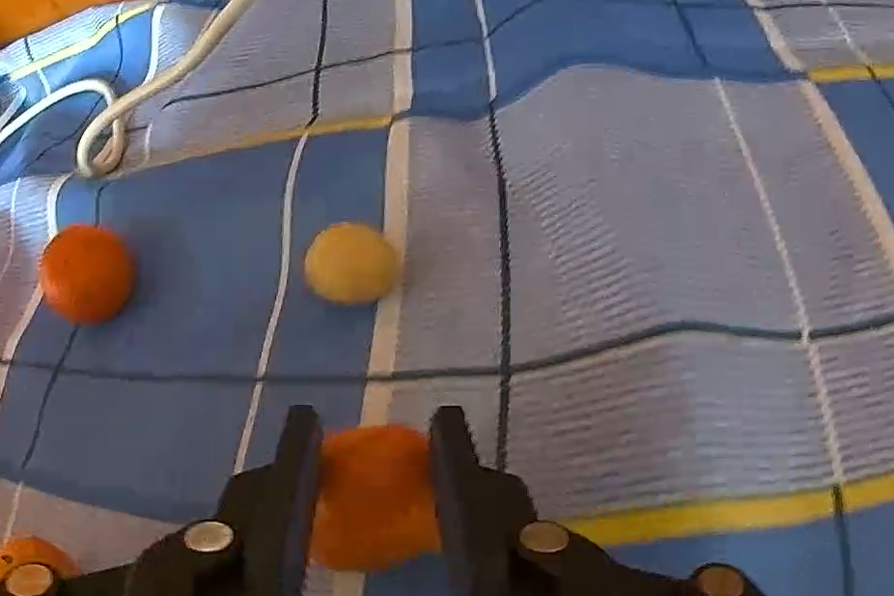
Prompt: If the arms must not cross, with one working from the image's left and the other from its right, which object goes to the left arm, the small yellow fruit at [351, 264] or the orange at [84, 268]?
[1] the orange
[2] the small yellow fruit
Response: [1] the orange

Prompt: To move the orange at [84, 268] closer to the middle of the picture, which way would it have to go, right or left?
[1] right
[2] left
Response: [1] right

